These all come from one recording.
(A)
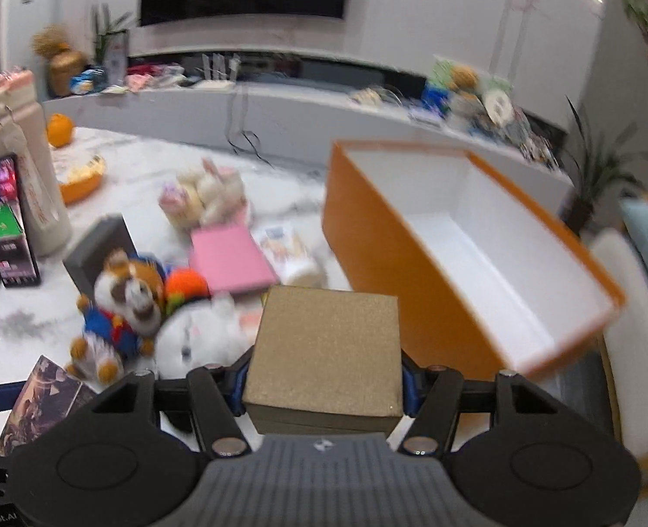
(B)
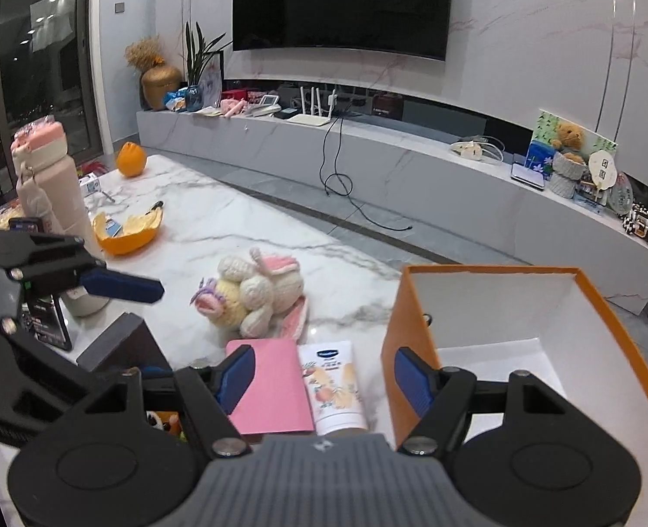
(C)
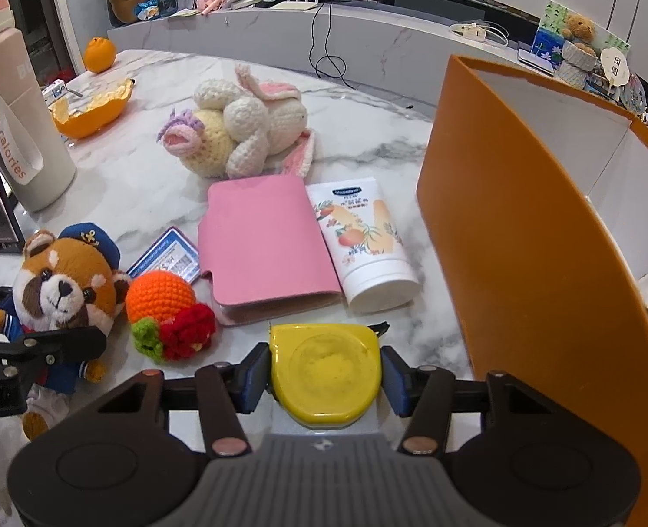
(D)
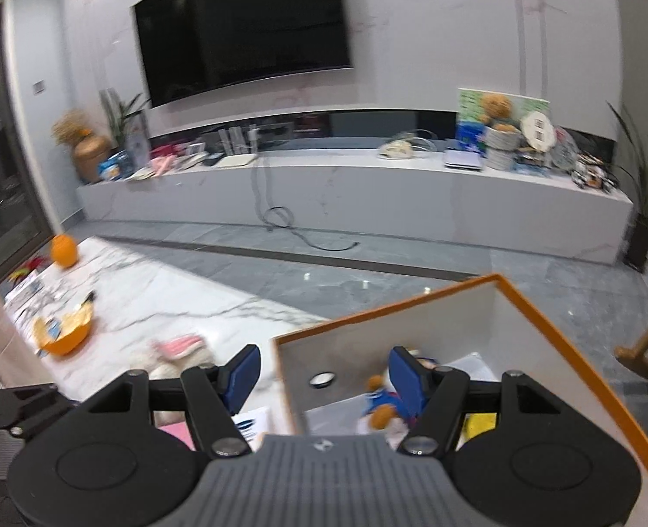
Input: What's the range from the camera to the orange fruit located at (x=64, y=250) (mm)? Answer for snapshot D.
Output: roughly 627 mm
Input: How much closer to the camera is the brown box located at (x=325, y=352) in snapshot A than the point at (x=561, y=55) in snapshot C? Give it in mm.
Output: 711 mm
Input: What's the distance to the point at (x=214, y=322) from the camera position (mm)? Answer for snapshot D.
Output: roughly 438 mm
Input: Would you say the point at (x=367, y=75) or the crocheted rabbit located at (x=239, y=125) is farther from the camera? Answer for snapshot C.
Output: the point at (x=367, y=75)
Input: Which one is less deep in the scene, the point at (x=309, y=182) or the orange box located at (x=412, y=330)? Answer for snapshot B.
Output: the orange box located at (x=412, y=330)
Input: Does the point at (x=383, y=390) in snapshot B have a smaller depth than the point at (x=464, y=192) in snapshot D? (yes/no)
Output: yes
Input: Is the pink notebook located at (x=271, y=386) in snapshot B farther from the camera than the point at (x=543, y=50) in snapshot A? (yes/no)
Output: no
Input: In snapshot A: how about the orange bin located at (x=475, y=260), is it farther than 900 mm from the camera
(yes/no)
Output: no
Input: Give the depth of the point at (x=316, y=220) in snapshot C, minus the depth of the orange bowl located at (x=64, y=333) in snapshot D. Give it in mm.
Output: -196 mm
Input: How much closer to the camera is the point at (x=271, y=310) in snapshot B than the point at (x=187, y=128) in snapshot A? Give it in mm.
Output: 1189 mm
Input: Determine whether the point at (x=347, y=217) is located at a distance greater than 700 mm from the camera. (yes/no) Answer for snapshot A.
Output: no
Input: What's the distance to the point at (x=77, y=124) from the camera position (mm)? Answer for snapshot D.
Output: roughly 1774 mm
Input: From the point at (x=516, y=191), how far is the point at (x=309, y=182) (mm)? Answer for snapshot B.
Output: roughly 973 mm
